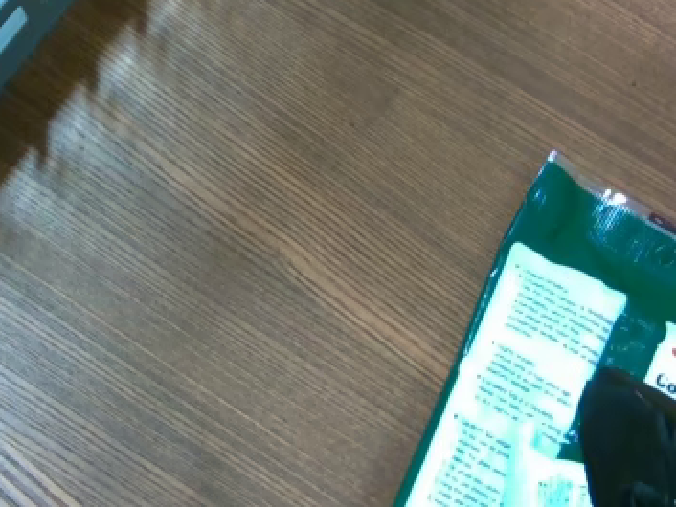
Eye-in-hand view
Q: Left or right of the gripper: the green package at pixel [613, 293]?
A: Right
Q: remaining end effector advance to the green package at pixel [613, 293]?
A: 147 millimeters
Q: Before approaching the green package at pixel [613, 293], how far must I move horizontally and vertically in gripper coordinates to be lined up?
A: Right by 150 millimeters, then down by 85 millimeters
